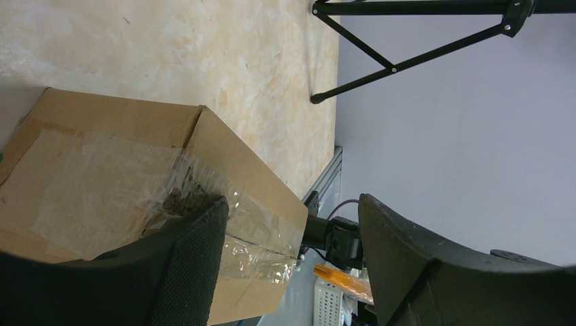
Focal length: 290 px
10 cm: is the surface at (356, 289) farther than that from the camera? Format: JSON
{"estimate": true}
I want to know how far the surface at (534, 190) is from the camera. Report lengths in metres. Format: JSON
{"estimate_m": 0.673}
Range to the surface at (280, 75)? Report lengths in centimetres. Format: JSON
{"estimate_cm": 43.3}
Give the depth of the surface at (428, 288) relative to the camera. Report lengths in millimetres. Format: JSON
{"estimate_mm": 72}
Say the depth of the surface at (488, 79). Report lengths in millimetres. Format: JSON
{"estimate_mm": 617}
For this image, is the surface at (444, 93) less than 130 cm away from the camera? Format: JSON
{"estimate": true}
